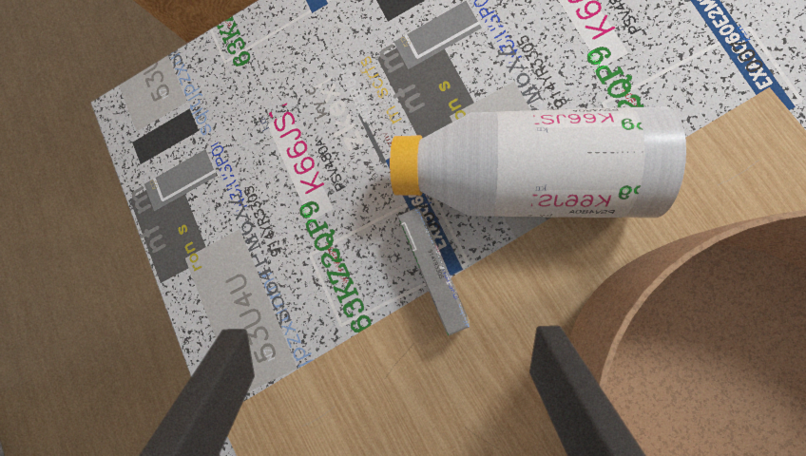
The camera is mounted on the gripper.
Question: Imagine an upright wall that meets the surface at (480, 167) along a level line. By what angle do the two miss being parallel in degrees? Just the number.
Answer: 73

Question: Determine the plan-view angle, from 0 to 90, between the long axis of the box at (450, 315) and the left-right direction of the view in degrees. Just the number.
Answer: 67

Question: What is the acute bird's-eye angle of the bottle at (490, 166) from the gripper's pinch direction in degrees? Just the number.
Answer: 2

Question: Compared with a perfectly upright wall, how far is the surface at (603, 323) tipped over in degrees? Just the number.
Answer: 2

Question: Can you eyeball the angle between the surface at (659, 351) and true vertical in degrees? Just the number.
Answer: 90

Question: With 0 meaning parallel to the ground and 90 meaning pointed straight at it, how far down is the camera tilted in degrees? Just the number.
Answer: 79

